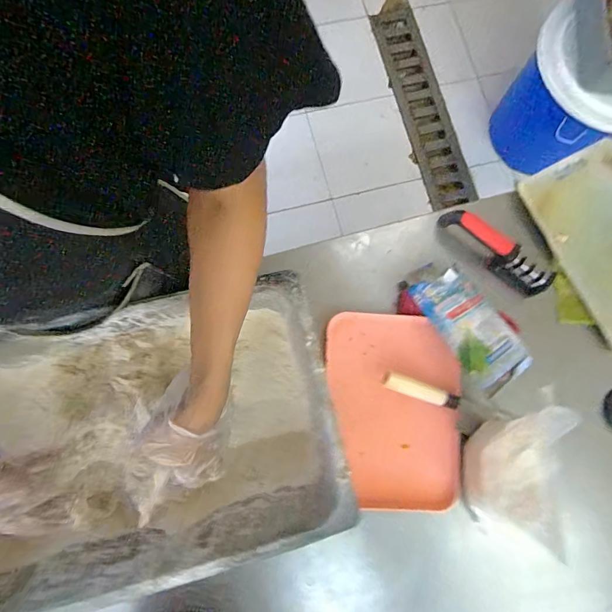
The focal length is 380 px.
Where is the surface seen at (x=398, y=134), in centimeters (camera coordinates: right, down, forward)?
(35.4, -65.5, 143.2)

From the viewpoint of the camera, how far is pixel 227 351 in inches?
14.85

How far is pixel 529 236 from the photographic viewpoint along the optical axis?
0.651 meters

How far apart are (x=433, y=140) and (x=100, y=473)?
1.462 meters

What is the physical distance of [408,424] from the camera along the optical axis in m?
0.600

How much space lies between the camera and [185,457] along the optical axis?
1.303 ft

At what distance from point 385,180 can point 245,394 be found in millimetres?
1097

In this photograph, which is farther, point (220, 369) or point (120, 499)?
point (120, 499)

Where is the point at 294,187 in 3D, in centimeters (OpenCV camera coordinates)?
(-4.4, -43.7, 138.3)

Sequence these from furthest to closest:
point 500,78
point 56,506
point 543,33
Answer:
point 500,78 > point 543,33 > point 56,506

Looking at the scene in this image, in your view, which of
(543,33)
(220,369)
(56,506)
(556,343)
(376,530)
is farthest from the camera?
(543,33)

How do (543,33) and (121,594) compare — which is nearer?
(121,594)

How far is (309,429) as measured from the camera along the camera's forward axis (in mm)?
556

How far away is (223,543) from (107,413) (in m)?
0.228

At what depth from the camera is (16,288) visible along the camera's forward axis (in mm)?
375

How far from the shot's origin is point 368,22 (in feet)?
4.737

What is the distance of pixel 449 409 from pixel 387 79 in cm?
133.9

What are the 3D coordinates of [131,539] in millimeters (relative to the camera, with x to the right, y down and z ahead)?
(-235, 315, 507)

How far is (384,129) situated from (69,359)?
1.332m

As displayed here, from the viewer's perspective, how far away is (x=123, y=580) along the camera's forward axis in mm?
416

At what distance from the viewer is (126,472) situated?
20.33 inches

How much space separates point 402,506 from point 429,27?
1686 millimetres

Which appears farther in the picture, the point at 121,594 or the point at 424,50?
the point at 424,50
